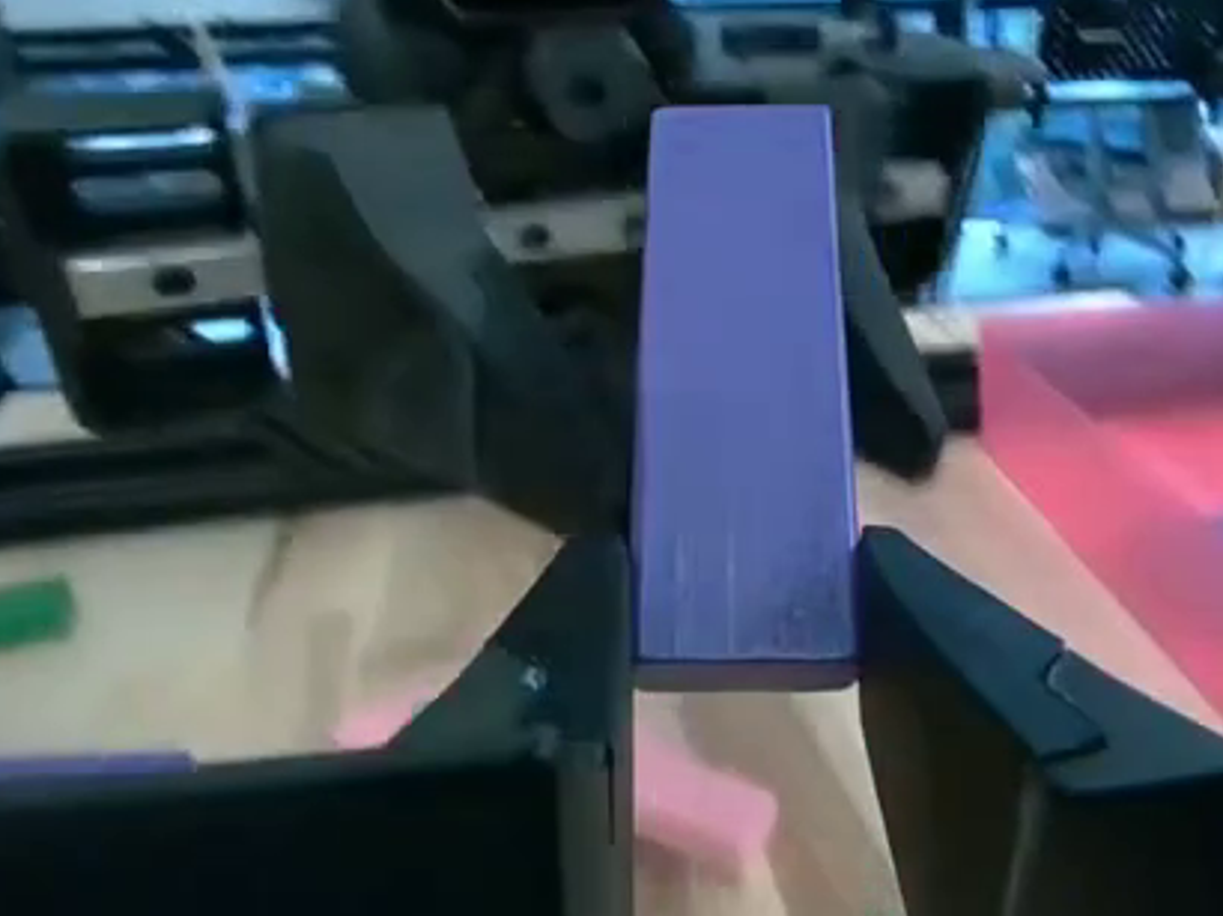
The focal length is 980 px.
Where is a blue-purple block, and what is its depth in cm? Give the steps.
Location: (744, 443)
Opposite edges: (639, 398), (845, 398)
Span in pixels = 845 − 639 = 206 px
Physical span ≈ 2.3 cm
Distance = focal length × physical span / span in pixels = 980 × 2.3 / 206 = 10.9 cm
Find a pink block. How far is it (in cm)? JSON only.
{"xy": [705, 810], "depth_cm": 28.7}
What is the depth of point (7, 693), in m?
0.35
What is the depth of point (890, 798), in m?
0.09
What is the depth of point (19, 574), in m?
0.42
